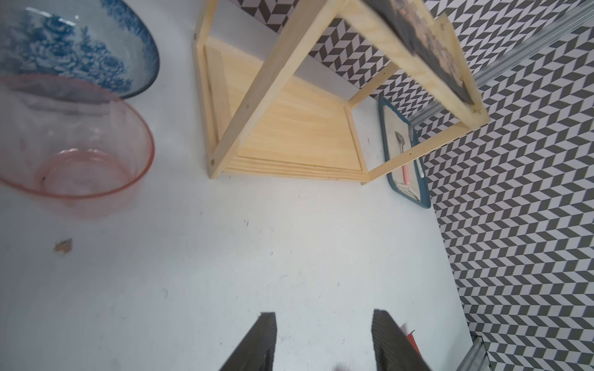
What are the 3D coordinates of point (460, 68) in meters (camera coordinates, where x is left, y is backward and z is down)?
(-0.217, -0.311, -0.183)

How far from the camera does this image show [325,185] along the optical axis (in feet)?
1.252

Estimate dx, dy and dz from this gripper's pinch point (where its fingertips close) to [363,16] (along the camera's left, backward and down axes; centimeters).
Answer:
(-2.6, -1.7, -14.2)

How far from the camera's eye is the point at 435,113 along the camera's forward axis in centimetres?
75.5

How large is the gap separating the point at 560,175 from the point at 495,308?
383mm

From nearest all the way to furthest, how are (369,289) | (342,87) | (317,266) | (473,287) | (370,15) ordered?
(370,15) → (317,266) → (369,289) → (342,87) → (473,287)

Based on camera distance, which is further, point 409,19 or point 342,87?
point 342,87

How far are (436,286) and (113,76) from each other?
69.7cm

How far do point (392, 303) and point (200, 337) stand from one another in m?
0.339

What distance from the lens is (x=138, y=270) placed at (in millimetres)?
183

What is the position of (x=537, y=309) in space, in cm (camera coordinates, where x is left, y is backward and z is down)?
(-59.2, -54.9, 27.3)

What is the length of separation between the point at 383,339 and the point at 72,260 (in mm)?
229

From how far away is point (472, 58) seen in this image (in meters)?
0.606

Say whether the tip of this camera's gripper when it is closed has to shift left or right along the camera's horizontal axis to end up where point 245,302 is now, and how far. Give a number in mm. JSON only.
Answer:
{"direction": "left", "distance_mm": 77}

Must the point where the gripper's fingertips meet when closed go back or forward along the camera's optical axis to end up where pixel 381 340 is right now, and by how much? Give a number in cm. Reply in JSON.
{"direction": "back", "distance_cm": 1.8}

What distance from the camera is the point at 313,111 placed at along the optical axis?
1.262ft

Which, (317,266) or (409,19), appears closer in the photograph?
(409,19)

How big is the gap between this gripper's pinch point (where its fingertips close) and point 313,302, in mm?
213

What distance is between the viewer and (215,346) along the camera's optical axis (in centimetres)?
20.3

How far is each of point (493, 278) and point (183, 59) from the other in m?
0.878

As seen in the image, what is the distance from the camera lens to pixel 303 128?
35.3cm

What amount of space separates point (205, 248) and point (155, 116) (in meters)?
0.146

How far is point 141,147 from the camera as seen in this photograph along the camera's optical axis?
0.520ft

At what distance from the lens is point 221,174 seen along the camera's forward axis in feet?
0.848

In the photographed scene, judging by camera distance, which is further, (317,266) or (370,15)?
(317,266)

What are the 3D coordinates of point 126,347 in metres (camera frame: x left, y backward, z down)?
(0.150, -0.166, 0.111)

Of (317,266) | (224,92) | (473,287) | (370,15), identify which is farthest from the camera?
(473,287)
